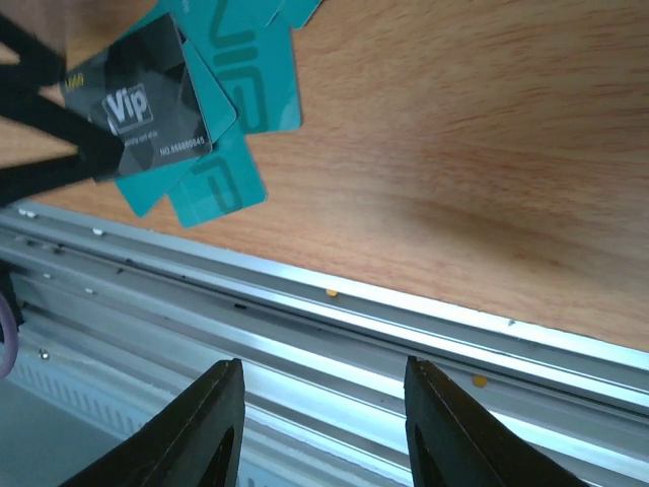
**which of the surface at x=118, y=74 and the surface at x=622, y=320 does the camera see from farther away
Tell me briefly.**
I'd go with the surface at x=118, y=74.

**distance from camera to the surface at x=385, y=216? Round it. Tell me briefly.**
Close to 14 cm.

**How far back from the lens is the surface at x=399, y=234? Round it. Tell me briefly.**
14 cm.

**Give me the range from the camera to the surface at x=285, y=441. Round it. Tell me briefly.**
Depth: 20 cm.

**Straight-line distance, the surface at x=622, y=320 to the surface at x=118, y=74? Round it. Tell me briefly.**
Close to 21 cm.

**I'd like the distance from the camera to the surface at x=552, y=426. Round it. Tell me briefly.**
About 14 cm from the camera.

